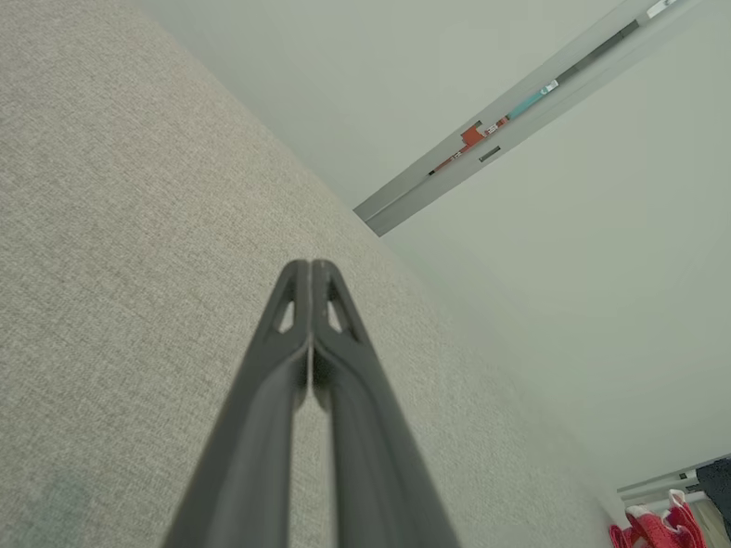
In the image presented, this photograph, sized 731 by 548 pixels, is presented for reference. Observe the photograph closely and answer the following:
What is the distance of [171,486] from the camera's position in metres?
0.167

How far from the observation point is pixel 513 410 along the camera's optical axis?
506 millimetres

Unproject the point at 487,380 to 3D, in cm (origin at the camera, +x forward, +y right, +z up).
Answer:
(49.2, 12.3, -10.8)

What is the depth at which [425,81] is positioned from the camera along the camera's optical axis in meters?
0.683

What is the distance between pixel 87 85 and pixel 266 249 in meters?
0.146

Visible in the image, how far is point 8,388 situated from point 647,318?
3.402 feet

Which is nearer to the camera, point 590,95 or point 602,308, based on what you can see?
point 590,95

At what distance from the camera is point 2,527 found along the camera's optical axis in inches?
4.77

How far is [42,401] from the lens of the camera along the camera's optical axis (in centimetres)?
14.3

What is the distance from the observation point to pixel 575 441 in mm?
661

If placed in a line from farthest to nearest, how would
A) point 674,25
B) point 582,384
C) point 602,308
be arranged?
point 582,384 > point 602,308 > point 674,25

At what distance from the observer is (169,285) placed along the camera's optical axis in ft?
0.691

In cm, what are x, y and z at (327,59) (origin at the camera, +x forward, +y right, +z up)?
(66.2, -5.4, 32.2)

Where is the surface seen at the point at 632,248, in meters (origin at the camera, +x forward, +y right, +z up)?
(0.852, 0.456, 0.047)

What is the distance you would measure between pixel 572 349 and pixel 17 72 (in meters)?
1.019

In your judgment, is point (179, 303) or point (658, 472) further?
point (658, 472)

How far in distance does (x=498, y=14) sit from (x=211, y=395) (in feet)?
2.132

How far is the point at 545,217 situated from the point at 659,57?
0.274m

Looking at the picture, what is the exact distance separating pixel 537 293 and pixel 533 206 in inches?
7.41

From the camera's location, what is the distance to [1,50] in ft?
0.657

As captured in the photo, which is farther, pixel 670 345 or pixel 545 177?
pixel 670 345

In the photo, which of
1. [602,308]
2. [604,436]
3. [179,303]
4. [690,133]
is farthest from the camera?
[604,436]

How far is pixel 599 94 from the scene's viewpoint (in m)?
0.703
